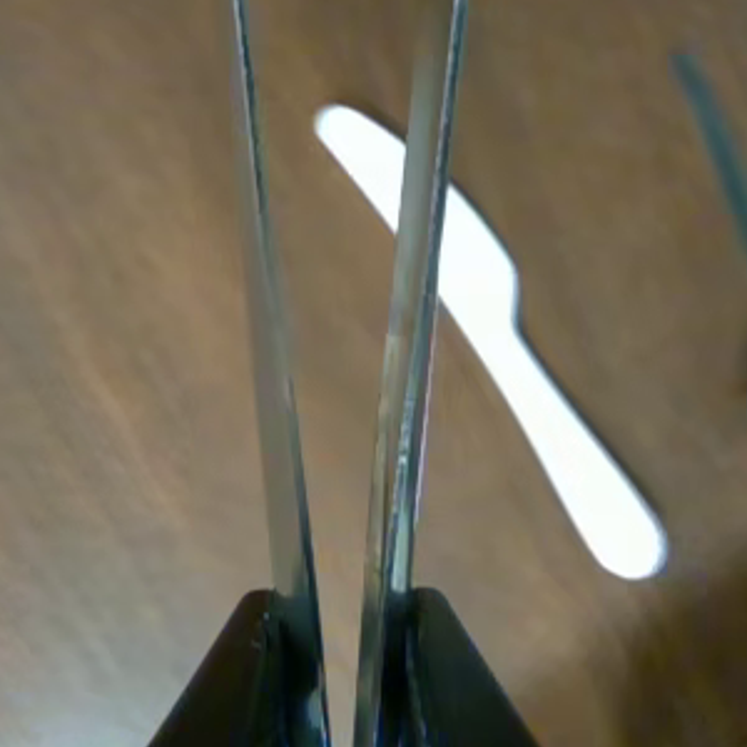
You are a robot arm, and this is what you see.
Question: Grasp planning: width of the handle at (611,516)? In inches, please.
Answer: 0.8 inches.

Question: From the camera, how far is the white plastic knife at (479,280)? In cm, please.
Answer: 24.5 centimeters.

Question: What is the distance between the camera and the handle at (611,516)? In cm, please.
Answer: 26.3 centimeters.

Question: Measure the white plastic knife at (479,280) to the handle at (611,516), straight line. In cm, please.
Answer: 9.0 centimeters.

